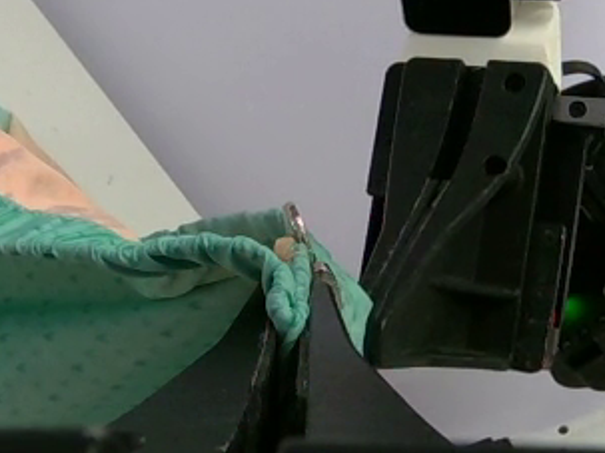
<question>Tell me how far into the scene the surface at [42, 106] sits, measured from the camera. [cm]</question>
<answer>67.5 cm.</answer>
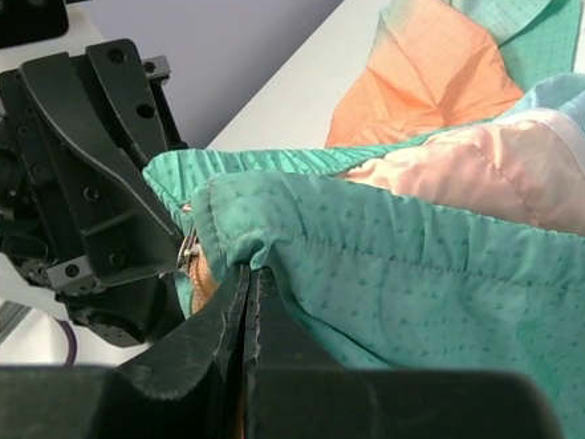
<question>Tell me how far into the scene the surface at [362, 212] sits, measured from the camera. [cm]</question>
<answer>14.3 cm.</answer>
